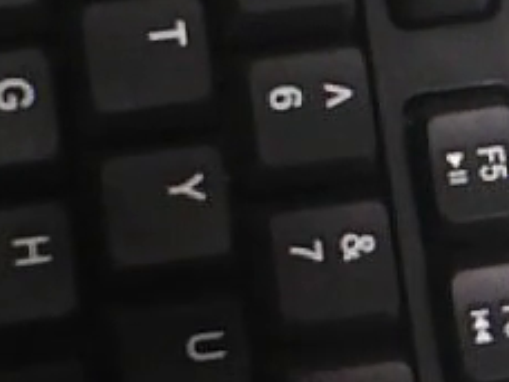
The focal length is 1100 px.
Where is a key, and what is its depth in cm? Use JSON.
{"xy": [164, 197], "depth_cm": 12.8}
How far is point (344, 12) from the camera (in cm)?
13.3
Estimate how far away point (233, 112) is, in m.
0.131
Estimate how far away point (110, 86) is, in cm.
12.9
